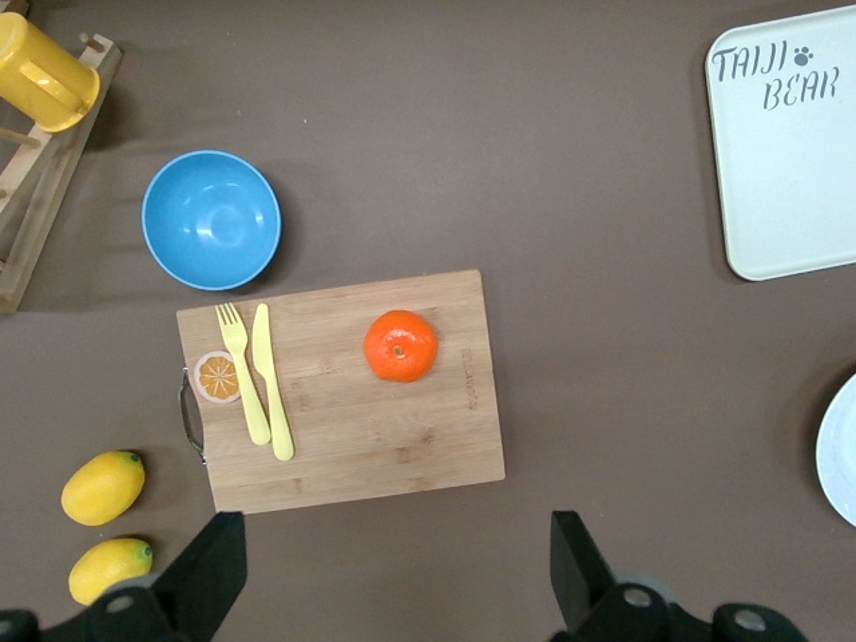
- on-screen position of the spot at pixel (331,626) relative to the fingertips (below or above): below
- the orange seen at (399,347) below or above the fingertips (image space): above
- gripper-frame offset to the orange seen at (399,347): left by 0.9 inches, then up by 0.5 inches, then forward by 13.5 inches
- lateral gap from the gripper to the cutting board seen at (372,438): left by 2.2 inches
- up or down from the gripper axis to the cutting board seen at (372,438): down
